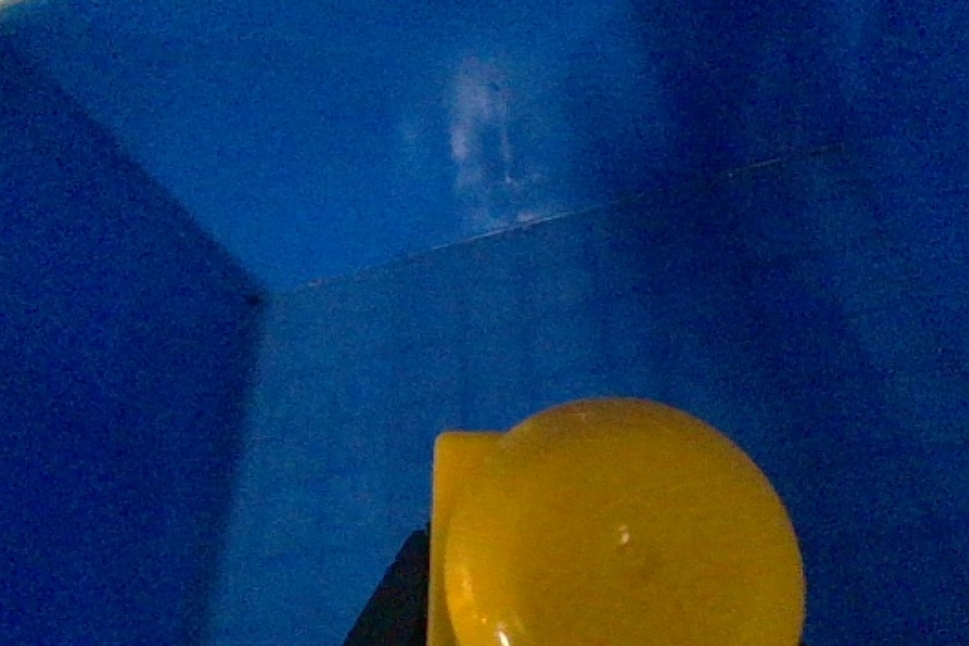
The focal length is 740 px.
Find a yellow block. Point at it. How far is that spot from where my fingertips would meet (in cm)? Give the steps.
Where the fingertips would meet: at (541, 562), depth ~ 10.0 cm
Yellow block: at (611, 599), depth ~ 6.2 cm
Ahead = object depth - fingertip depth = 6.2 - 10.0 = -3.8 cm
Right of the fingertips ~ 0.3 cm
Down from the fingertips ~ -0.5 cm
Distance = sqrt(ahead**2 + right**2 + down**2) = sqrt((-3.8)**2 + 0.3**2 + (-0.5)**2) = 3.8 cm
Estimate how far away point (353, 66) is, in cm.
28.5
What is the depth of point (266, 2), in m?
0.264
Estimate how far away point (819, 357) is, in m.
0.270
